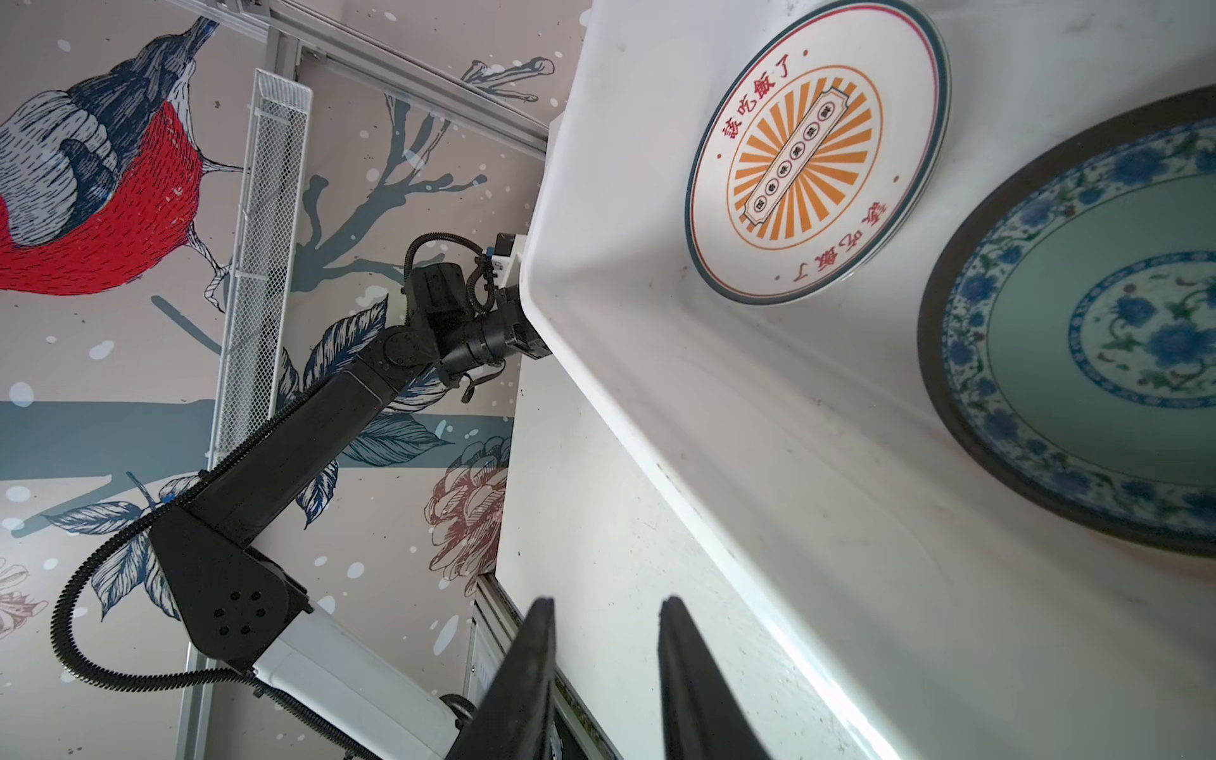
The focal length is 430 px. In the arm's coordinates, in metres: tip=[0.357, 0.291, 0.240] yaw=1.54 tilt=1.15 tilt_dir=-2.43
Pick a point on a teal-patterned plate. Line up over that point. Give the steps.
Teal-patterned plate: at (1070, 304)
Going straight down, the gripper lands at: (898, 562)
Error right in the image: about 0.058 m
Error up in the image: about 0.095 m
Image right, in the arm's axes = (cos(yaw), sin(yaw)) = (cos(1.54), sin(1.54)) = (0.031, 1.000)
Image up, in the arm's axes = (-sin(yaw), cos(yaw)) = (-1.000, 0.031)
Move = error right * image right + error up * image up = 0.058 * (0.031, 1.000) + 0.095 * (-1.000, 0.031) = (-0.093, 0.061) m
Goal = tip + move = (0.357, 0.291) + (-0.093, 0.061) = (0.264, 0.352) m
Length of the move = sqrt((-0.093)^2 + 0.061^2) = 0.111 m
Already lined up (within 0.02 m)? 0.111 >= 0.02, so no
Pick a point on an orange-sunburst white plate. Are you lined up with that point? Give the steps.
Orange-sunburst white plate: at (821, 140)
Going straight down, the gripper lands at: (898, 562)
Error right in the image: about -0.025 m
Error up in the image: about 0.232 m
Image right, in the arm's axes = (cos(yaw), sin(yaw)) = (cos(1.54), sin(1.54)) = (0.031, 1.000)
Image up, in the arm's axes = (-sin(yaw), cos(yaw)) = (-1.000, 0.031)
Move = error right * image right + error up * image up = -0.025 * (0.031, 1.000) + 0.232 * (-1.000, 0.031) = (-0.233, -0.018) m
Goal = tip + move = (0.357, 0.291) + (-0.233, -0.018) = (0.124, 0.273) m
Length of the move = sqrt((-0.233)^2 + (-0.018)^2) = 0.234 m
Lined up (within 0.02 m)? 0.234 >= 0.02, so no
